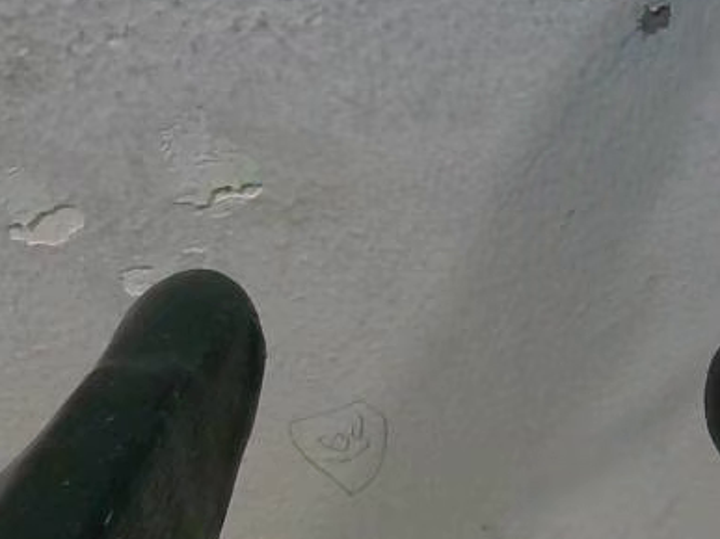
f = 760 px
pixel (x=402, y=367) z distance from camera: 21.0 cm
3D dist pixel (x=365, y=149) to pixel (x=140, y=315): 9.0 cm
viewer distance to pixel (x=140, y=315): 9.2 cm
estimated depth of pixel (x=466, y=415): 22.4 cm
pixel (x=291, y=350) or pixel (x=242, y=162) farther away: pixel (x=291, y=350)
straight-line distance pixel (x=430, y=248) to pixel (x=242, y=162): 5.1 cm
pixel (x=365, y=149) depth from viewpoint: 17.1 cm
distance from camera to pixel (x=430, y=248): 18.9 cm
